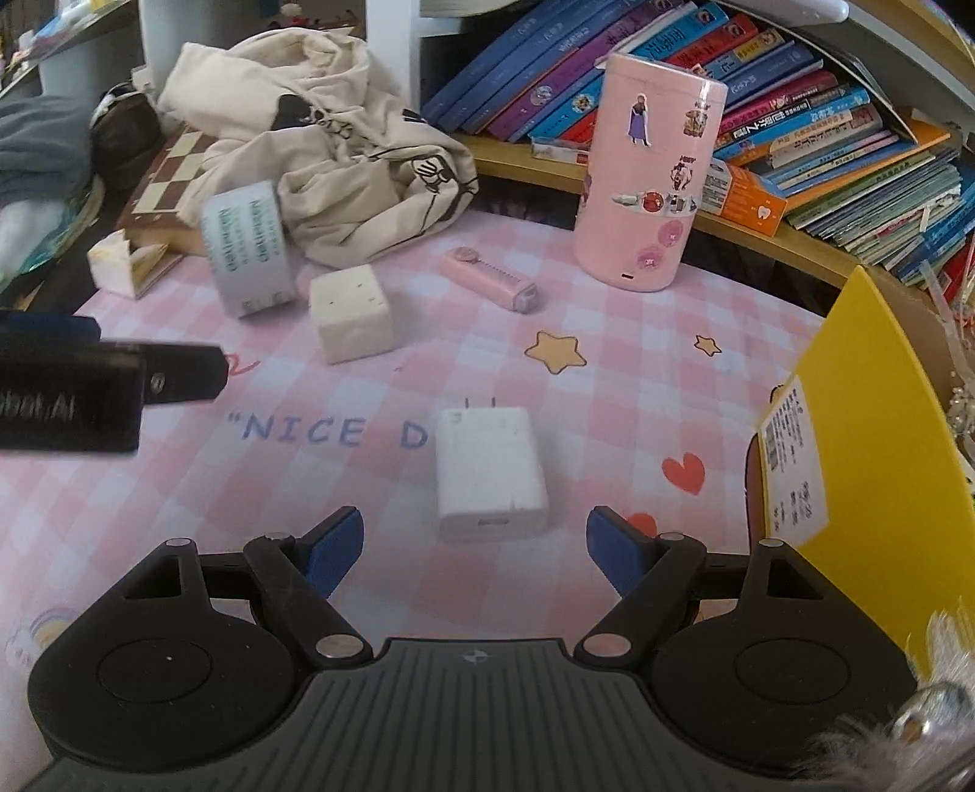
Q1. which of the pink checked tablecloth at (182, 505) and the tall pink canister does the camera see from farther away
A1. tall pink canister

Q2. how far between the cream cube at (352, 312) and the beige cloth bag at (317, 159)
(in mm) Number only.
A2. 154

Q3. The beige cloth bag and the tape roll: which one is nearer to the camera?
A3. tape roll

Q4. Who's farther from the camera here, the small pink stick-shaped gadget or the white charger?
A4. small pink stick-shaped gadget

